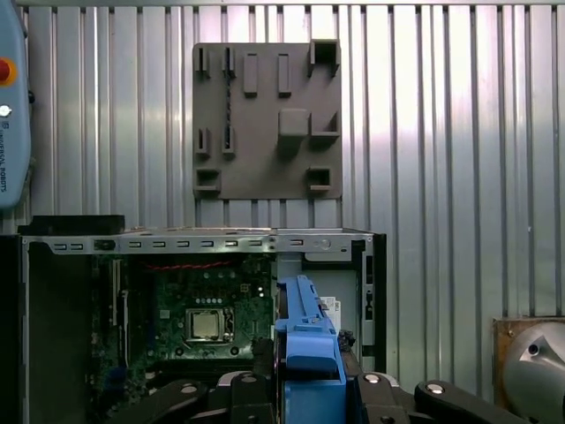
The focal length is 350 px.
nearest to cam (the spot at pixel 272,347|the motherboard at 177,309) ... spot at pixel 272,347
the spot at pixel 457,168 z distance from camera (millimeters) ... 496
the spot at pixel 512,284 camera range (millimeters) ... 497
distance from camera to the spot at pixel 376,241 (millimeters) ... 324
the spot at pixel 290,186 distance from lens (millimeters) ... 485
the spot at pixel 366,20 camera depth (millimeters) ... 496
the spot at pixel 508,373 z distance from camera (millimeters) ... 476
